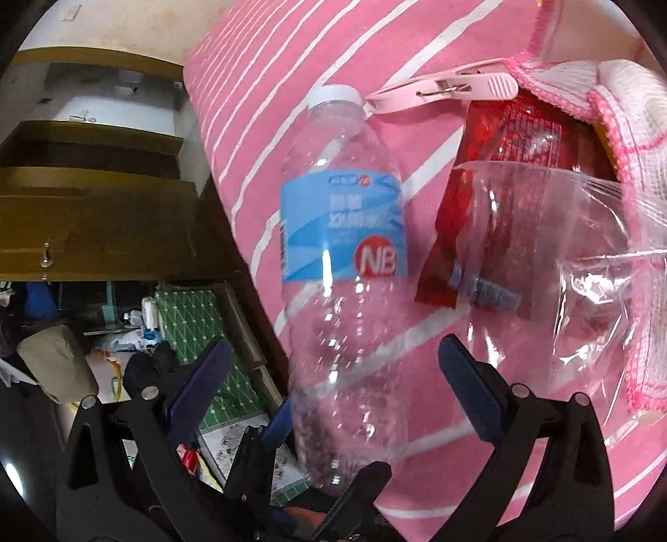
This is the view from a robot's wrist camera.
Operator: Please report the distance between the lens and the spot at pixel <171, 214>. Roughly is fine.
Robot: 1.24 m
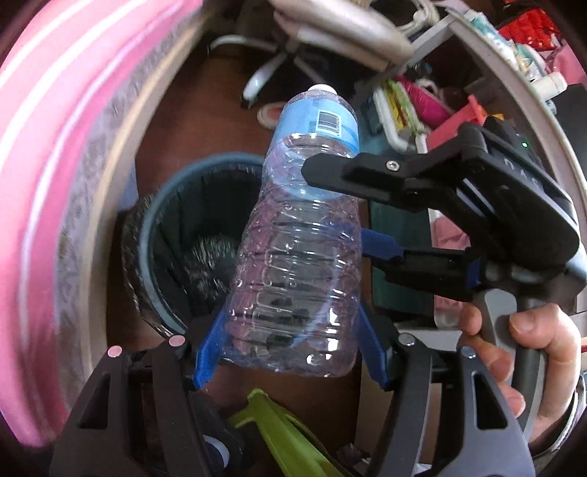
Operator: Please report the distance between the lens and the spot at pixel <150, 284>. Roughly is fine.
Robot: 0.21 m
